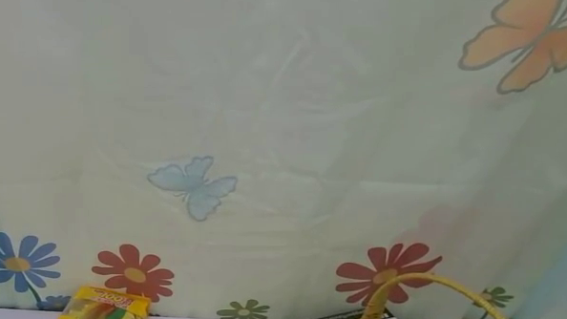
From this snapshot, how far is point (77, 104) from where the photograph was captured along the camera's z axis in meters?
0.538

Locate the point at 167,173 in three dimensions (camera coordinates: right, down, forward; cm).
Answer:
(-15.8, 1.9, 61.7)

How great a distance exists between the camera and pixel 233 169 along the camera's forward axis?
0.631 meters

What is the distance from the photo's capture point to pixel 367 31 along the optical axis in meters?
0.571

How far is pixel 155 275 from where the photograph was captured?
0.739 m

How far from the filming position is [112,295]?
0.752 metres

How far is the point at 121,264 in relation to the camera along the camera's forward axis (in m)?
0.738

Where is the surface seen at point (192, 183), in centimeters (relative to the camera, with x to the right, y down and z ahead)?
(-12.5, 3.5, 63.3)

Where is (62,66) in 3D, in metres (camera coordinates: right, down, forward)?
(-0.256, -0.126, 0.507)

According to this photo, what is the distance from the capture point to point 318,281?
799 mm

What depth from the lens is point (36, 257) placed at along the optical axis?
2.229 feet

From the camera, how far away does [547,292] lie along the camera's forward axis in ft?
2.808
